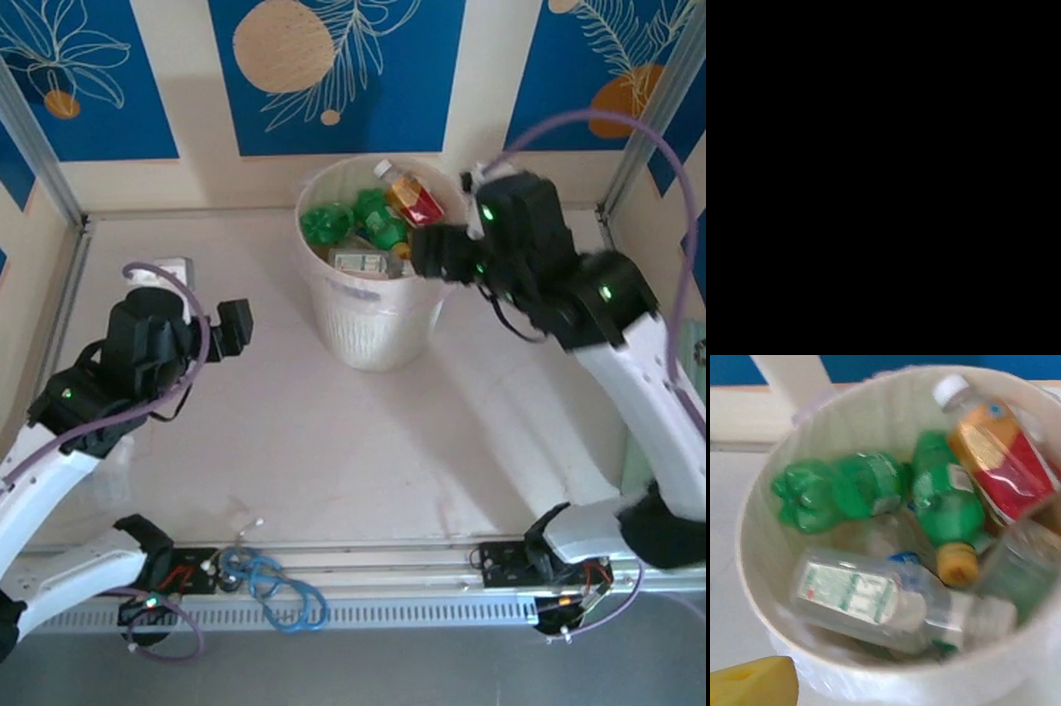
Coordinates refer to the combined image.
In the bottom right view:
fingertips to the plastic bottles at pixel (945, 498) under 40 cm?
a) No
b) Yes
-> b)
